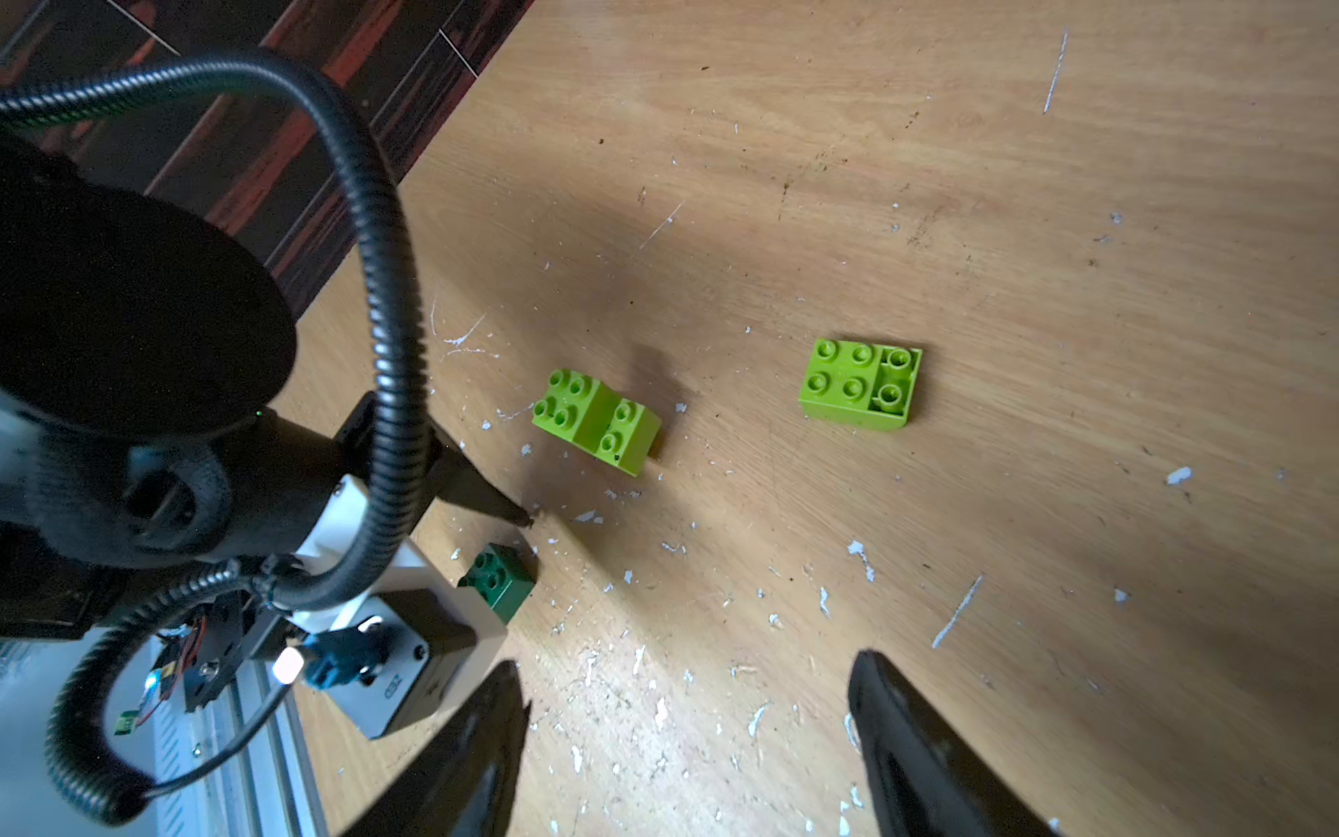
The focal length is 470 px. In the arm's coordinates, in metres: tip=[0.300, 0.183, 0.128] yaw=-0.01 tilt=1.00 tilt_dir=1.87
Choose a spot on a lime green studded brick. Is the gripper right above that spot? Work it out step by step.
Lime green studded brick: at (858, 388)
Where the gripper would land: (807, 675)
Offset right in the picture ≈ 0.039 m
Offset up in the picture ≈ 0.106 m
Picture right, in the arm's axes = (cos(yaw), sin(yaw)) = (cos(-0.01), sin(-0.01)) = (1.000, -0.010)
Picture up, in the arm's axes = (-sin(yaw), cos(yaw)) = (0.010, 1.000)
Move = offset right × picture right + offset up × picture up = 0.039 × (1.000, -0.010) + 0.106 × (0.010, 1.000) = (0.040, 0.106) m
New position = tip + move = (0.300, 0.183) + (0.040, 0.106) = (0.340, 0.289) m
Length of the move = √(0.040² + 0.106²) = 0.113 m
Lined up (within 0.02 m)? 0.113 ≥ 0.02, so no
